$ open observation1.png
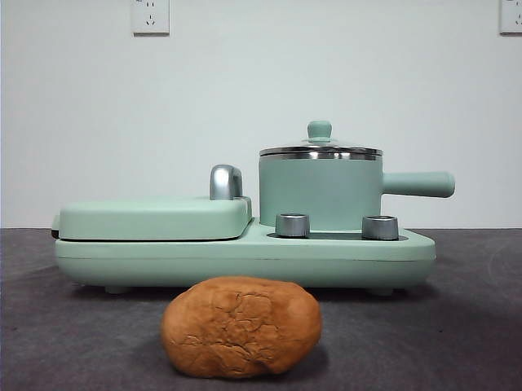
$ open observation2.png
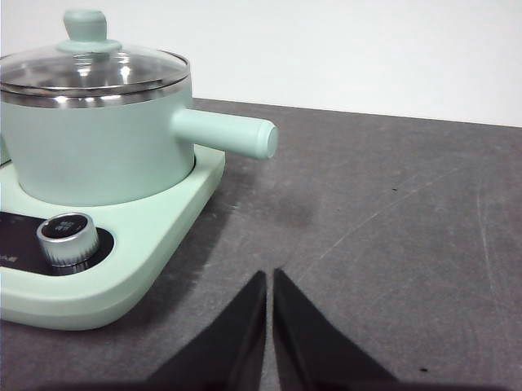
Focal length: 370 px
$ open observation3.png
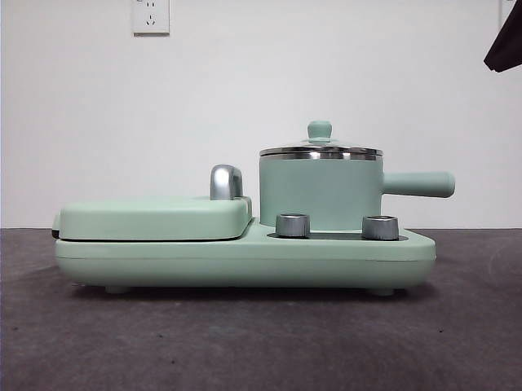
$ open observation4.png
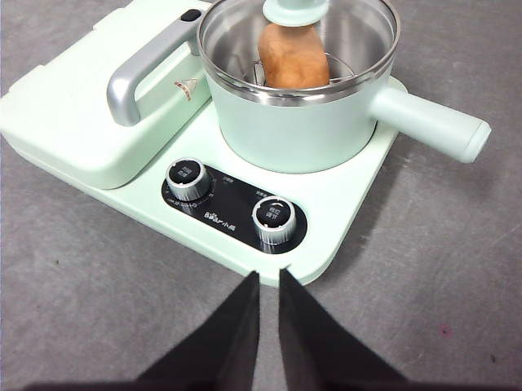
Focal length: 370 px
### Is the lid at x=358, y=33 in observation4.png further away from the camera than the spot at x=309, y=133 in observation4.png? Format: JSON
{"answer": true}

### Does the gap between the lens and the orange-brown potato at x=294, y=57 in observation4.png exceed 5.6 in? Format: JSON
{"answer": true}

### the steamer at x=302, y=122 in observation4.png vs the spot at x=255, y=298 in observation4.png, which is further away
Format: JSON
{"answer": "steamer at x=302, y=122 in observation4.png"}

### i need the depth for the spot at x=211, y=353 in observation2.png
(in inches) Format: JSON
{"answer_in": 3}

